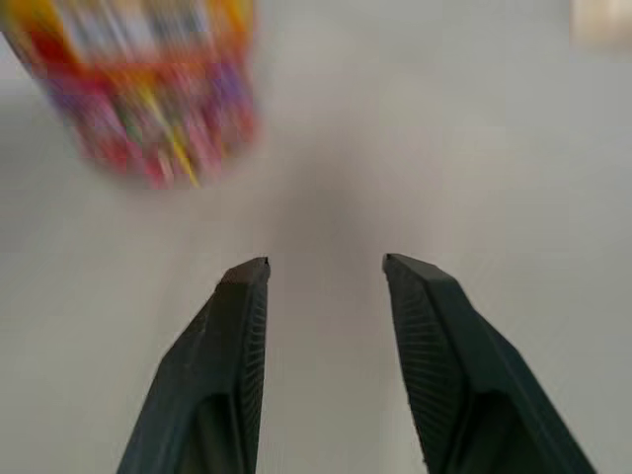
1. The spot at [259, 291] is how far from the camera? A rough figure will do.
8 cm.
2. Depth to the spot at [456, 361], please. A rough figure will do.
6 cm.
3. How much is the distance from the spot at [236, 351] to the spot at [538, 394]? A rough figure will do.
5 cm.
4. Depth of the spot at [236, 351] from the viewer? A rough figure will do.
6 cm.
5. The spot at [223, 282] is how far from the camera? A rough figure will do.
8 cm.
6. Distance of the spot at [439, 419] from camera < 4 cm? (yes/no)
No.
